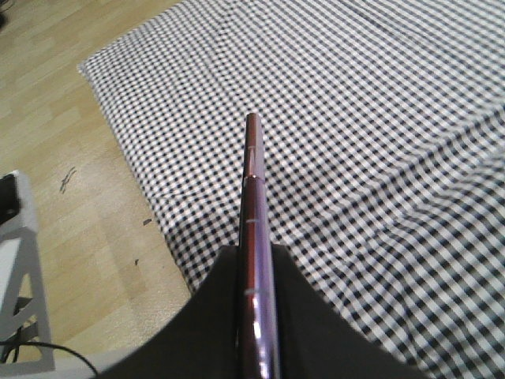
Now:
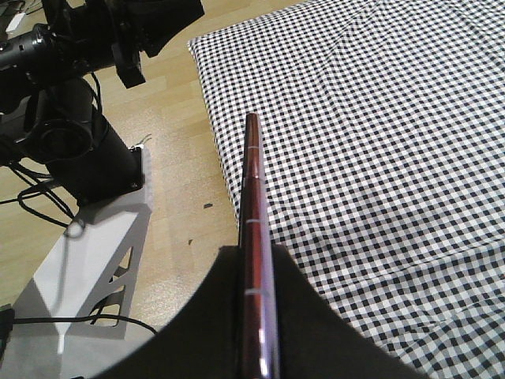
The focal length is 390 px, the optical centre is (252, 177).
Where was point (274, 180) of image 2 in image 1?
[183, 175]
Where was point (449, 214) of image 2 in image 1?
[344, 162]
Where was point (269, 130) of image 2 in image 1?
[170, 129]
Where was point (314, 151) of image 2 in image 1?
[216, 138]
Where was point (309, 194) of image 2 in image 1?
[218, 179]
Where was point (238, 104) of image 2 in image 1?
[137, 112]
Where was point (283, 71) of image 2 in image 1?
[174, 70]
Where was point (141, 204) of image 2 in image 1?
[21, 228]
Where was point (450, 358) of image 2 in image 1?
[358, 291]
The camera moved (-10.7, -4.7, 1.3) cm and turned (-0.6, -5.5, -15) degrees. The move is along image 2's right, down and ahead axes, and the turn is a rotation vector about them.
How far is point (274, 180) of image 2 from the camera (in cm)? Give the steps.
Same point in image 1: (183, 175)
Lens distortion: small
Without the rotation = (183, 175) rotated by (0.6, 5.5, 15) degrees = (224, 158)
Disparity in x = 224 - 274 = -50 px
Pixels from centre = 224 - 252 = -28 px
Depth = (focal length * move right - pixels from centre * move ahead) / disparity = (390 * (-10.7) - (-28) * 1.3) / (-50) = (-4173 - (-36.4)) / (-50) = -4136.6 / (-50) = 82.7 cm
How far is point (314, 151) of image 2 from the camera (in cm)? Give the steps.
Same point in image 1: (216, 138)
Lens distortion: small
Without the rotation = (216, 138) rotated by (0.6, 5.5, 15) degrees = (265, 131)
Disparity in x = 265 - 314 = -49 px
Pixels from centre = 265 - 252 = 13 px
Depth = (focal length * move right - pixels from centre * move ahead) / disparity = (390 * (-10.7) - 13 * 1.3) / (-49) = (-4173 - 16.9) / (-49) = -4189.9 / (-49) = 85.5 cm
